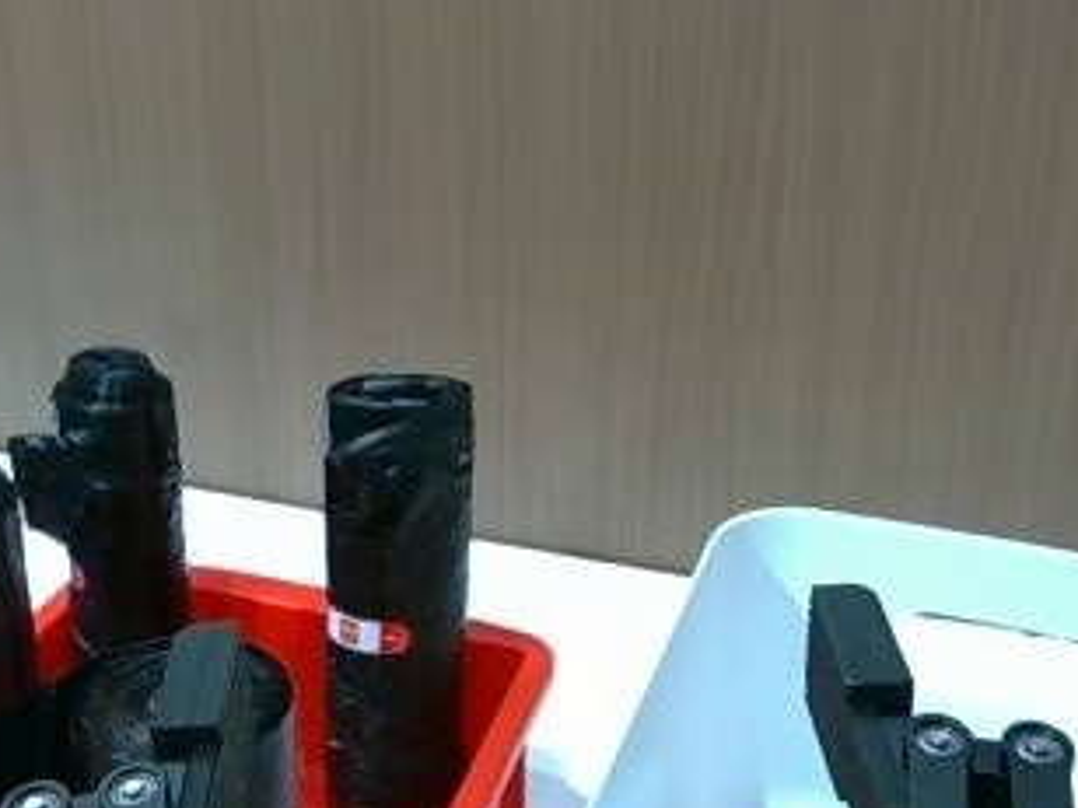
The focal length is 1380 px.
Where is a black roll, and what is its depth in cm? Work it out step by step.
Pixel: (400, 459)
Edges: (330, 629), (463, 629)
Apparent span = 463 - 330 = 133 px
Physical span ≈ 4.1 cm
Depth = focal length × physical span / apparent span = 1380 × 4.1 / 133 = 42.5 cm
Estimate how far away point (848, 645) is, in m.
0.15
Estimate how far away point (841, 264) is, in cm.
56.3
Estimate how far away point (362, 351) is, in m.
0.65
